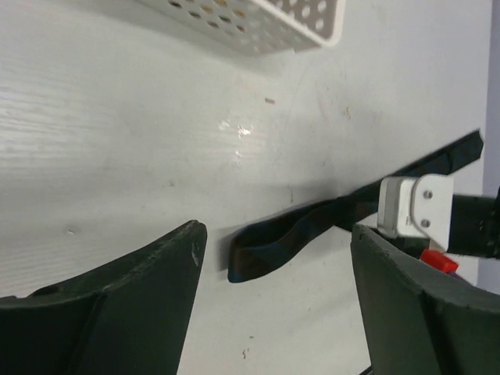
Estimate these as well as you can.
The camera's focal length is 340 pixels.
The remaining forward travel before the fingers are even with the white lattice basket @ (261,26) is 0.151 m.
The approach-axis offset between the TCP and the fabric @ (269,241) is 0.077 m.
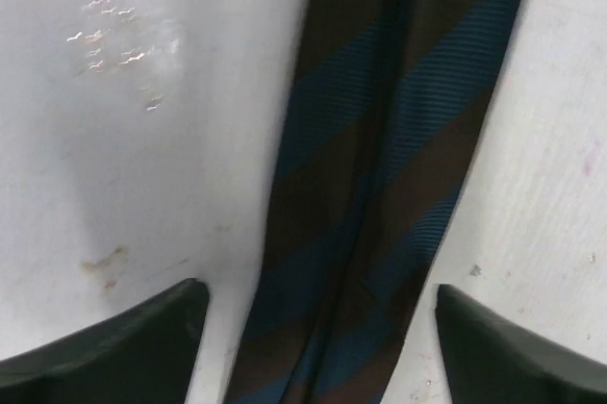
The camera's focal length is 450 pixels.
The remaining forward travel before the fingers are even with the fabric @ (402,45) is 0.040 m.
